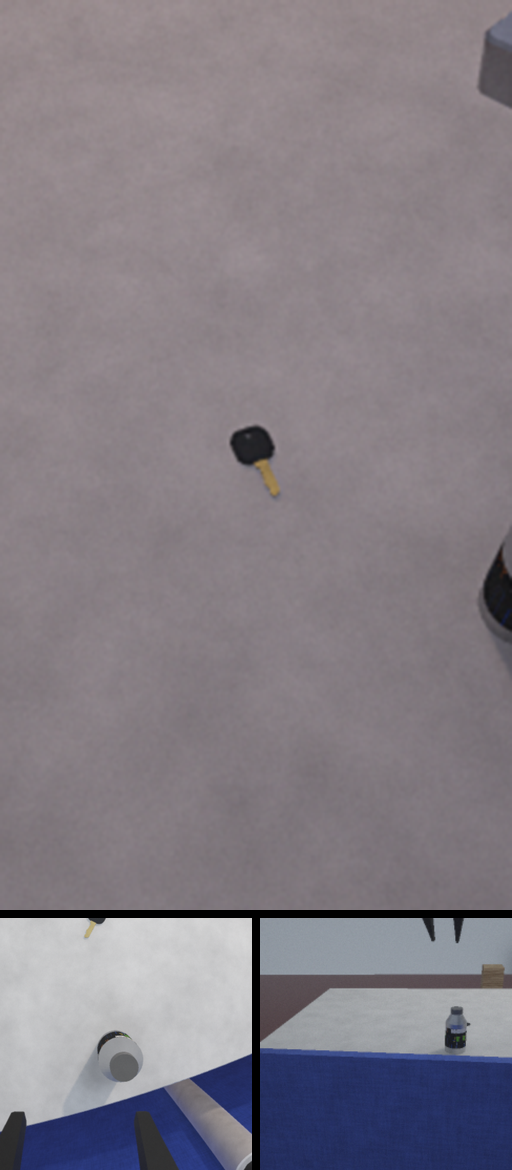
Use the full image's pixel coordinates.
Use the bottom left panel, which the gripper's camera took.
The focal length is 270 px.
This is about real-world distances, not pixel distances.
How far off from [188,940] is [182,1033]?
0.459 ft

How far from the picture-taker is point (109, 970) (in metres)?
0.375

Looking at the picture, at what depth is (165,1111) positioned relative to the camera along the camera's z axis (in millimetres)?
849

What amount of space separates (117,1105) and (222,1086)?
0.387m

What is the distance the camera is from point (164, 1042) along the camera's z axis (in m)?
0.403

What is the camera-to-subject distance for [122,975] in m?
0.379

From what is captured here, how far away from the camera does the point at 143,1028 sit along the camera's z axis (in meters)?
0.396

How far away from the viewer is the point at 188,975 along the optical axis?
0.391 m

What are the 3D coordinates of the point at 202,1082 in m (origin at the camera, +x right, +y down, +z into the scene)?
(0.287, 0.141, 0.977)

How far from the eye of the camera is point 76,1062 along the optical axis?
1.285ft

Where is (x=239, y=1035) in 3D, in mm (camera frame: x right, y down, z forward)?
(186, -12, 418)

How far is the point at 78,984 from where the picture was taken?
0.373 metres
